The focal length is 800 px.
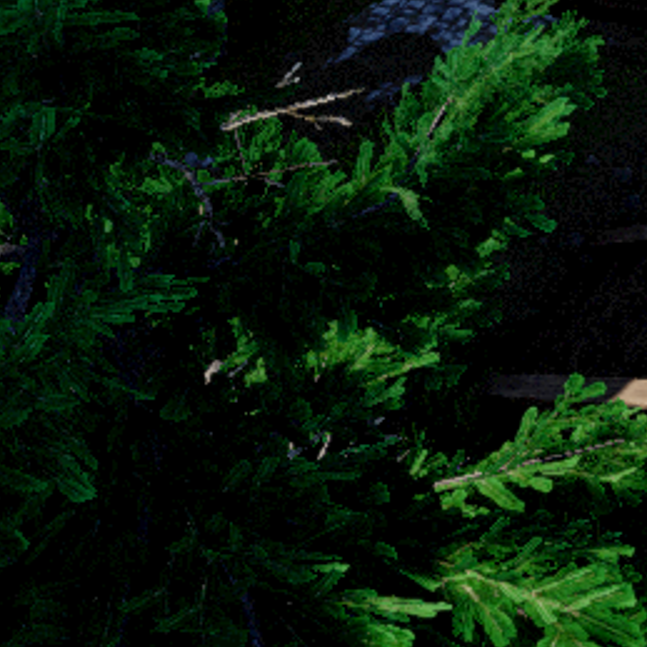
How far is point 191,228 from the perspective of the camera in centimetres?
300

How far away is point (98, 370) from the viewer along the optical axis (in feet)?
11.3

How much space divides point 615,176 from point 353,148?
4064mm

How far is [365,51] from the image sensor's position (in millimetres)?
14441

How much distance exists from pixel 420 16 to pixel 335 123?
301cm

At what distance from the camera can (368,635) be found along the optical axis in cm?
213

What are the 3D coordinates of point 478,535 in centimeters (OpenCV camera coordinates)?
(62, 81, 354)

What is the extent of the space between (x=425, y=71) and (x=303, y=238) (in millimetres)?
11667

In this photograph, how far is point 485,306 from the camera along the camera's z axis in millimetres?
5652

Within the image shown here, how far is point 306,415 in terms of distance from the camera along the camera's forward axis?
288 centimetres

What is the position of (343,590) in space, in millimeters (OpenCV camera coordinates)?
(45, 678, 2331)

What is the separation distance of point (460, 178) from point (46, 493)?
1.38 metres

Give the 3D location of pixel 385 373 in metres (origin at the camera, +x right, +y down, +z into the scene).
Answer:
(0.37, 0.26, 5.12)

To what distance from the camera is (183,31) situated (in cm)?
174

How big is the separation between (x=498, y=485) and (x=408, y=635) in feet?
7.99

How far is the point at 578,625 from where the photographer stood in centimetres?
311

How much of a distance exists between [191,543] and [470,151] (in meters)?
1.42

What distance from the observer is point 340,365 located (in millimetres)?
5207
